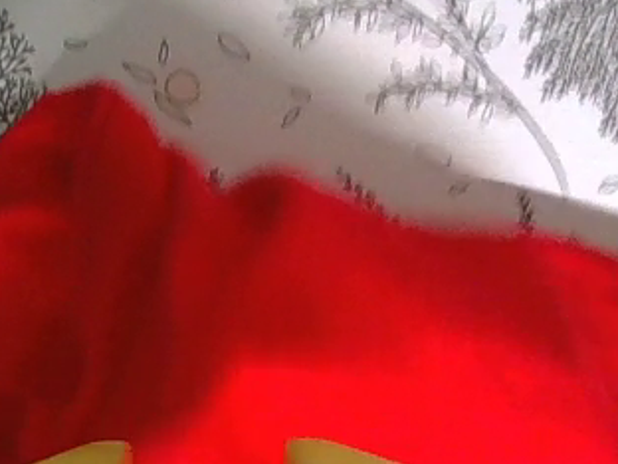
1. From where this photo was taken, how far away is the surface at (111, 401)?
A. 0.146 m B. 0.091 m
A.
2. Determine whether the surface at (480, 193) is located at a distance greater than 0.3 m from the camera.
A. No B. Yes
A.
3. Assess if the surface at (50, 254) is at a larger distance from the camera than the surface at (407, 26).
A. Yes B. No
B.
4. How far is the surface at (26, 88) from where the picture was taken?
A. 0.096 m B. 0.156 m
B.
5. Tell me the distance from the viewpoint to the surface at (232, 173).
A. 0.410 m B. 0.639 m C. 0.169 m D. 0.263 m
C.
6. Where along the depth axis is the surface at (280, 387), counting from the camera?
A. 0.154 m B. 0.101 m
A.
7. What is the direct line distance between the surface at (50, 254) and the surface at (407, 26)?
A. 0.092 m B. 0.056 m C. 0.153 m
A.
